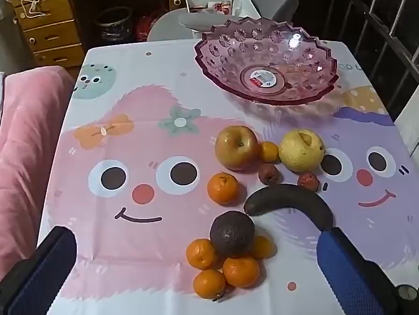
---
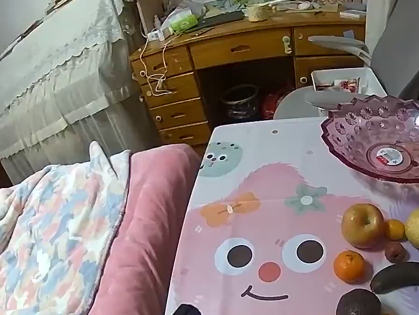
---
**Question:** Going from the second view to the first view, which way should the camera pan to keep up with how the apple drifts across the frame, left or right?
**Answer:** left

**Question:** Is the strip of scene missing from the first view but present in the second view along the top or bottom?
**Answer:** top

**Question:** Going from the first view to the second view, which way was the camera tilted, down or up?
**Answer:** up

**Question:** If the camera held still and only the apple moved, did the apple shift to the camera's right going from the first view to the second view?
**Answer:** yes

